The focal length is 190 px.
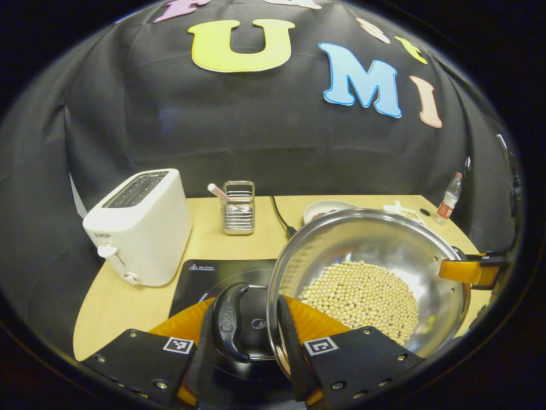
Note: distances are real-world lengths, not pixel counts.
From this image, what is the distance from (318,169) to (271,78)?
38.9 centimetres

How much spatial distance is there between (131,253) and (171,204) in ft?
0.452

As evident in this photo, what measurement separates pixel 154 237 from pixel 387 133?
2.740ft

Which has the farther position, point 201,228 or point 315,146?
point 315,146

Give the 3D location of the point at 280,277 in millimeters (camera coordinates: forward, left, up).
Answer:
(145, -8, -70)

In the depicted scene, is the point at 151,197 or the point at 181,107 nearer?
the point at 151,197

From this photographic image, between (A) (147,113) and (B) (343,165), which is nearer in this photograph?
(A) (147,113)

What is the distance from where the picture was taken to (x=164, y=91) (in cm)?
37.2

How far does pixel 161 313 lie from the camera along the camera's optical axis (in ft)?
0.684

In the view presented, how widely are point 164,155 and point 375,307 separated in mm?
661

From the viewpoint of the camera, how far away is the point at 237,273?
0.869ft

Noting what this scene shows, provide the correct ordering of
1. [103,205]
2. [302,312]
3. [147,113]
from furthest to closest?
[147,113] > [103,205] > [302,312]

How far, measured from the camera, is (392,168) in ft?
2.189

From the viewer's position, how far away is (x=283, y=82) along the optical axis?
439 mm

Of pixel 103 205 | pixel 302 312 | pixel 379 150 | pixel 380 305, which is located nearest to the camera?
pixel 302 312

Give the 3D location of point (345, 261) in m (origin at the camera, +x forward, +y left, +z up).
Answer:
(0.235, -0.106, -0.090)

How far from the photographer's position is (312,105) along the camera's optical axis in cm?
49.7

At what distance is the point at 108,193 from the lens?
476mm

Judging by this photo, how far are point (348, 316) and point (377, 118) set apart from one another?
28.38 inches

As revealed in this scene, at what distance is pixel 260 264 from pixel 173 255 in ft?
0.545

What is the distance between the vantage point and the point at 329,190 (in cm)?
69.0

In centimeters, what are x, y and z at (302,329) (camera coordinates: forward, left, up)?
(8.1, -2.0, -8.0)

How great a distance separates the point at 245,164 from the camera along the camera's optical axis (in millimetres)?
577
